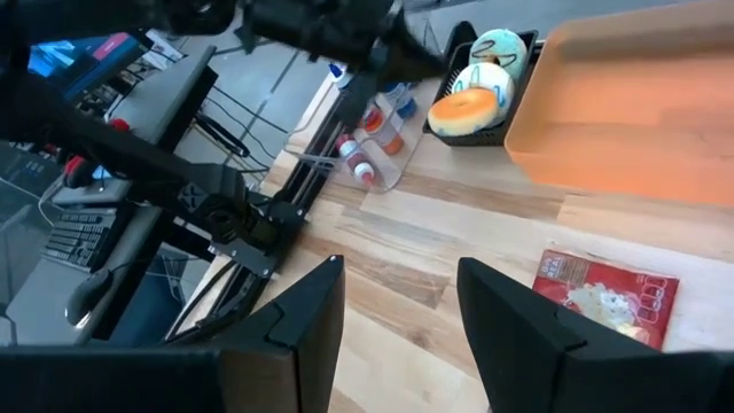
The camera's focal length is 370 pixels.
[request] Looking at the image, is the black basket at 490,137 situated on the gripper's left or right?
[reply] right
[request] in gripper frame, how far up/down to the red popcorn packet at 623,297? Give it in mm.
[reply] down 124 mm
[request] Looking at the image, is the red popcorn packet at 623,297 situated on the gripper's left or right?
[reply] right
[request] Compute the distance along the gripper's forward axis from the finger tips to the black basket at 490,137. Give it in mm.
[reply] 365 mm
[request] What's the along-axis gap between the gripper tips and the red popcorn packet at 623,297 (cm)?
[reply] 16.9 cm
